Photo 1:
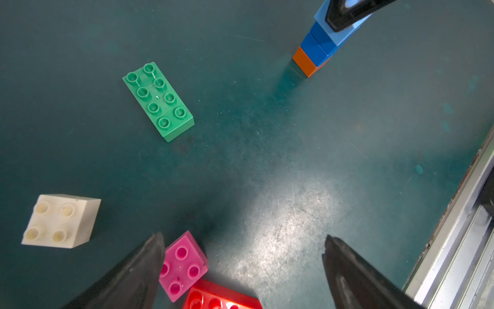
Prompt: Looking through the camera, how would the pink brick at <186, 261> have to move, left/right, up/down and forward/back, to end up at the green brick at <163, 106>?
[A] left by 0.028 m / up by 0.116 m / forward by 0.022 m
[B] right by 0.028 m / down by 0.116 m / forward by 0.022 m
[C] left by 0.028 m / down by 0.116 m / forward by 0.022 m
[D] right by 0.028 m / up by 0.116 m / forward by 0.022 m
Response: [A] left by 0.028 m / up by 0.116 m / forward by 0.022 m

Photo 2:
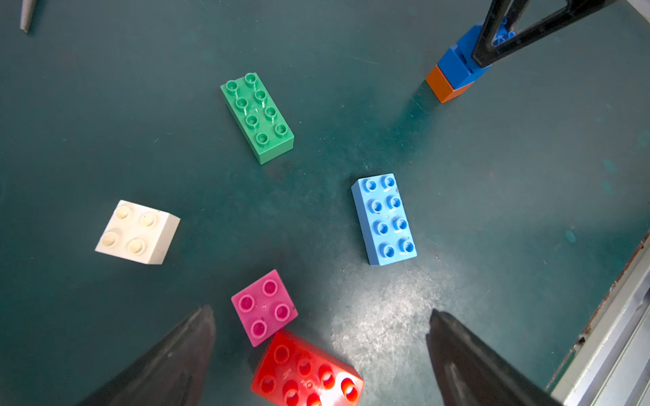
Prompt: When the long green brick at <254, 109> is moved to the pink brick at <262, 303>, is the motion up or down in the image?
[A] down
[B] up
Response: [A] down

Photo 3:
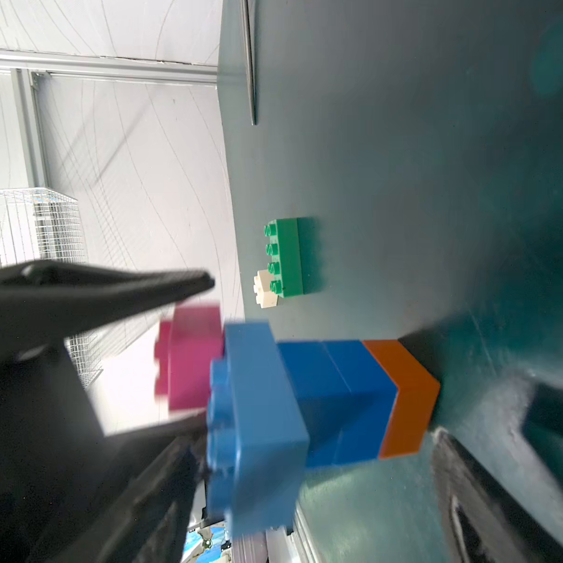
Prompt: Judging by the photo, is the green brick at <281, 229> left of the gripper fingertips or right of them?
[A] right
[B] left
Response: [B] left

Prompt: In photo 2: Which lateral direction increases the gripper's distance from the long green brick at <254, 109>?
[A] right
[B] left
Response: [A] right

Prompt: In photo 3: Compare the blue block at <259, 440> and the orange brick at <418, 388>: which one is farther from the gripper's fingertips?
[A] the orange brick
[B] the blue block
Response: [A] the orange brick

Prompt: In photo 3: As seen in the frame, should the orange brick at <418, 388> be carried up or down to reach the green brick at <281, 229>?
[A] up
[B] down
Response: [A] up

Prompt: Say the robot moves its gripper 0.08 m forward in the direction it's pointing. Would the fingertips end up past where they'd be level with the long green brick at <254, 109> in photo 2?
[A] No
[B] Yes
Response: [A] No

